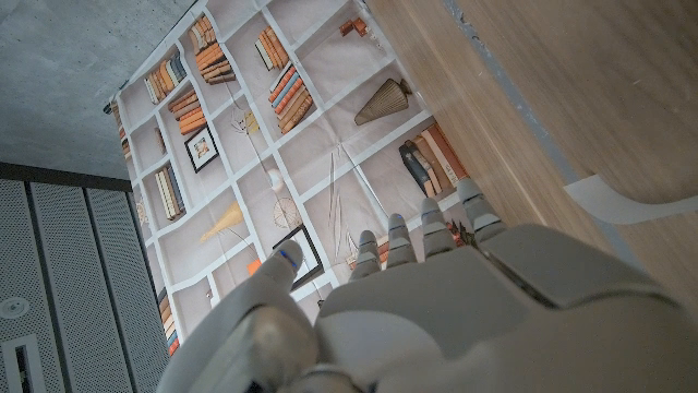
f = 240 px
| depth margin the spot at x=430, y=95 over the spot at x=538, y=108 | 9.9 inches |
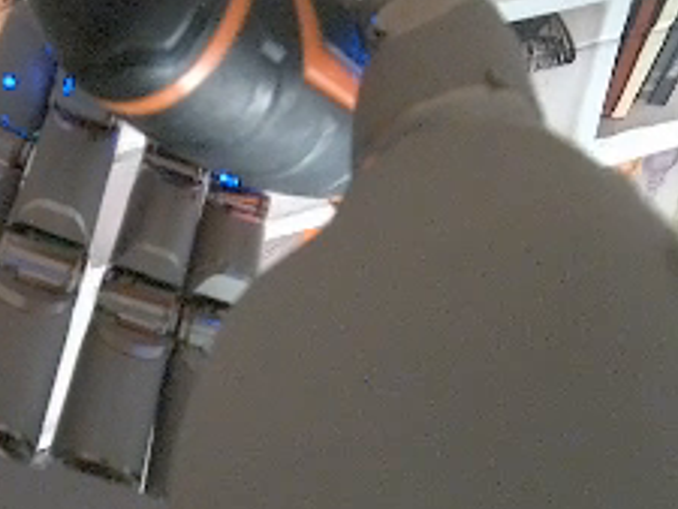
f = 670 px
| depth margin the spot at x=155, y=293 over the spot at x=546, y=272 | 2.3 inches |
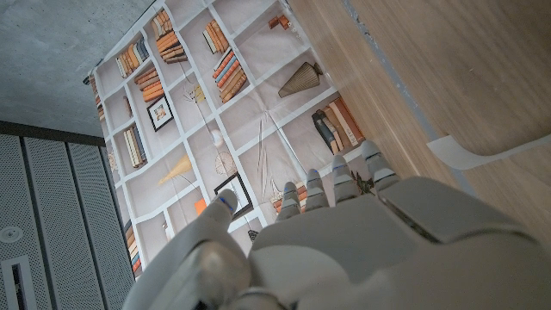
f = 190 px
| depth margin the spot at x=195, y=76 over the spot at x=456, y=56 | 20.8 inches |
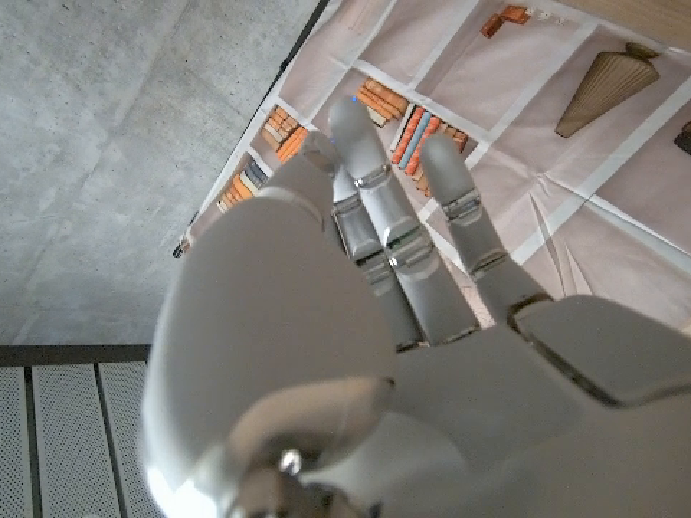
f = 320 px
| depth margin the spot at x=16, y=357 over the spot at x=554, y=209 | 24.3 inches |
